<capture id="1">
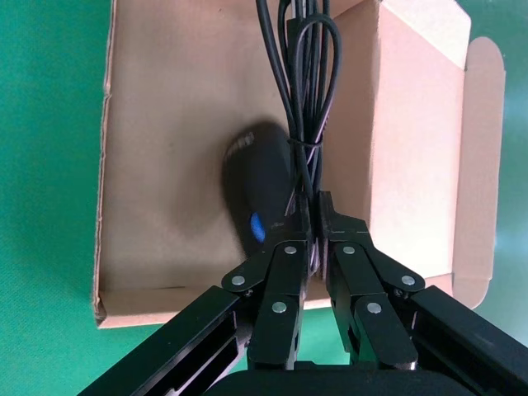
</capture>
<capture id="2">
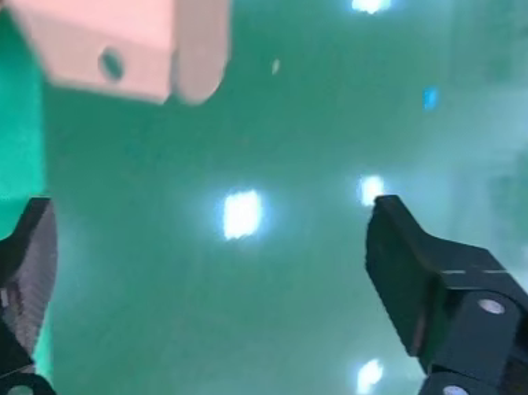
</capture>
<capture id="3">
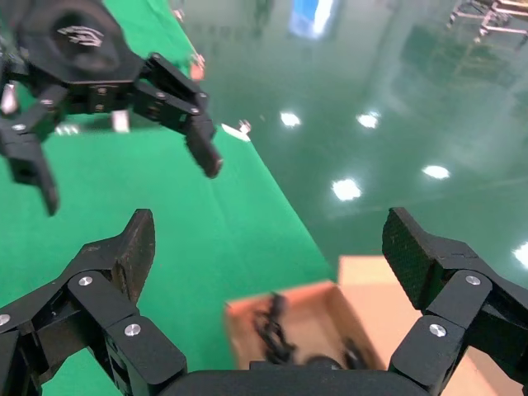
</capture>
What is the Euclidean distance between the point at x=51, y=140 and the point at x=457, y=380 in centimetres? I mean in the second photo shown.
About 40.9 cm.
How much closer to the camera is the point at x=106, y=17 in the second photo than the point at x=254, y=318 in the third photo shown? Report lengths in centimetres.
9.9 cm.
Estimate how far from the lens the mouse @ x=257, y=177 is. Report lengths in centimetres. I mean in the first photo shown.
About 27.2 cm.
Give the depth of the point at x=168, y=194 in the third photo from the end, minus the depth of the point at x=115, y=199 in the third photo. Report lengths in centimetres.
-37.6 cm.
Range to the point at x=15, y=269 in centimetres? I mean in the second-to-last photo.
About 11.3 cm.
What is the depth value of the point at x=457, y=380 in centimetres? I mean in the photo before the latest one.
About 9.2 cm.
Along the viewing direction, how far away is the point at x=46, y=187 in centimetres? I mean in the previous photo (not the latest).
About 41.9 cm.
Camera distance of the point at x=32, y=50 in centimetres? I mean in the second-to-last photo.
About 39.3 cm.
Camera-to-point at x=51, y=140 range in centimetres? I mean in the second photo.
About 44.6 cm.
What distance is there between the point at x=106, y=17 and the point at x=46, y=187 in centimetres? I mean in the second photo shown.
About 12.9 cm.
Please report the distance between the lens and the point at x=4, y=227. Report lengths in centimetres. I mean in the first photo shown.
About 20.9 cm.
